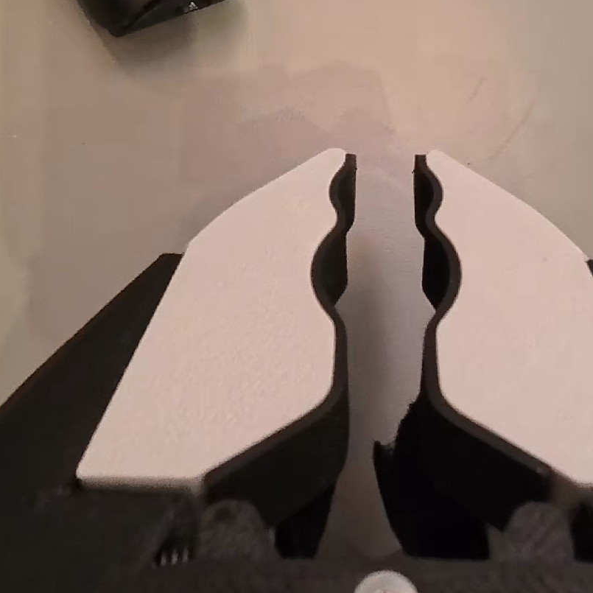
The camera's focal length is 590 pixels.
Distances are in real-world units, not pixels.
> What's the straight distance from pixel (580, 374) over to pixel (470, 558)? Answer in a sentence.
That's roughly 9.0 centimeters.
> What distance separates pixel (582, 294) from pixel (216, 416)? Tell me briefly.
Approximately 5.4 centimeters.
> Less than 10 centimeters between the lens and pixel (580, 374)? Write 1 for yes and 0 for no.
1
